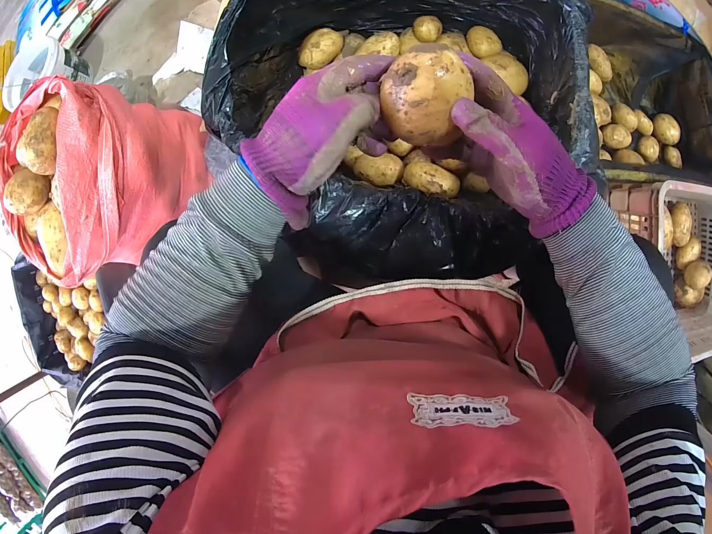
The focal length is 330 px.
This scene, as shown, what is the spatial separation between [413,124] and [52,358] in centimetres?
134.6

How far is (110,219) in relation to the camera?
0.323 meters

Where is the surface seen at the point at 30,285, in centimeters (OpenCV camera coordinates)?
(-112.0, 4.3, 70.6)

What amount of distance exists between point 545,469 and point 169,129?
0.660 metres

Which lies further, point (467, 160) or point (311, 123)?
point (467, 160)

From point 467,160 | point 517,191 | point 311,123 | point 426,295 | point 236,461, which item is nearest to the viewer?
point 236,461

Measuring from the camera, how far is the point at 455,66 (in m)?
0.181

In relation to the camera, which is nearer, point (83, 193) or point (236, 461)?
point (236, 461)

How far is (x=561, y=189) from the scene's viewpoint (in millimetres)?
200

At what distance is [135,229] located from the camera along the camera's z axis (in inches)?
15.74

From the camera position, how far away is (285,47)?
19.23 inches

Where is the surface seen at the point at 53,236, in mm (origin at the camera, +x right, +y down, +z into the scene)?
(-400, -50, 297)

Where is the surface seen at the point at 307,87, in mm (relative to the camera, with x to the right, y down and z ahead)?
(-31, -125, 201)

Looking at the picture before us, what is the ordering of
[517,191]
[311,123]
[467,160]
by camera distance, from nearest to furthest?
1. [311,123]
2. [517,191]
3. [467,160]

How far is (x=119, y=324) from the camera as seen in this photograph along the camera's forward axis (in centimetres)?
21.6

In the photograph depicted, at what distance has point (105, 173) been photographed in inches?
11.70

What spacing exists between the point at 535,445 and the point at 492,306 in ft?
0.737

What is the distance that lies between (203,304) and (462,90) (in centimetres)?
24.5

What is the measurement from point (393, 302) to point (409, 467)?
24.2 centimetres

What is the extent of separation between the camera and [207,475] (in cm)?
12.5

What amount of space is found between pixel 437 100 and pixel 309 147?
0.090m

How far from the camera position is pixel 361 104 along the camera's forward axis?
0.197 meters

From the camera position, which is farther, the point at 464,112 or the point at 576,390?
the point at 576,390
